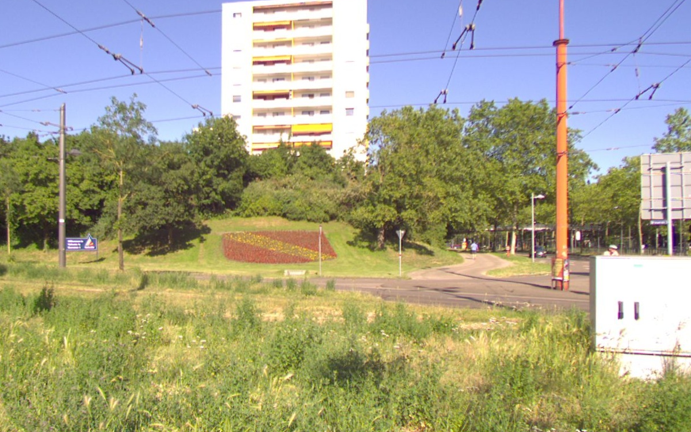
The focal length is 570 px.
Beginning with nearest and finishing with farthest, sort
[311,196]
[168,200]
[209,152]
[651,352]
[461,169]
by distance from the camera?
[651,352] → [168,200] → [209,152] → [311,196] → [461,169]

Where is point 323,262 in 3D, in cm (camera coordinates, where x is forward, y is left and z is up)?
(4326, 171, -341)

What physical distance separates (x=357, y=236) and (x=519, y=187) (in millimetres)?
28769

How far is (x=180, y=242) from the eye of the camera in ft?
159

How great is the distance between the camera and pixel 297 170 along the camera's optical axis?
64.1 metres

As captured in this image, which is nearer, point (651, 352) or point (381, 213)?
point (651, 352)

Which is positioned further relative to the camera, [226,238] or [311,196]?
[311,196]

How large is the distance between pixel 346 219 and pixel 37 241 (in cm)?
3244

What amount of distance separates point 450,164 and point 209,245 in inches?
1498

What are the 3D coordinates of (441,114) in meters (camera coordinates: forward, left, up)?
(77.78, -12.13, 12.75)

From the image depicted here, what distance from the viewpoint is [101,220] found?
52451 millimetres

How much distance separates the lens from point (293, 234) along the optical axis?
50397 millimetres

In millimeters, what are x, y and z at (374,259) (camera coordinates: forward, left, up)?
(46565, -2238, -3393)

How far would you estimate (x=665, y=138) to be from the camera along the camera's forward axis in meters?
59.5

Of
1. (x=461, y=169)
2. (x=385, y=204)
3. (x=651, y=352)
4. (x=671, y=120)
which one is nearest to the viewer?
(x=651, y=352)

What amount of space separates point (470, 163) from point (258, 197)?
29.5 m

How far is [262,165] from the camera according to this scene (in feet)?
193

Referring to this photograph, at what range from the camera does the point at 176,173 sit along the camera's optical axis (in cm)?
4293

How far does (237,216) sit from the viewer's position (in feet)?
177

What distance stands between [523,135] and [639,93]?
5947 centimetres

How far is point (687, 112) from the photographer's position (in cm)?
5997

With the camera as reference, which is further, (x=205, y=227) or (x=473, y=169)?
(x=473, y=169)

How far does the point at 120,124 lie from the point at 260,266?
18088 millimetres
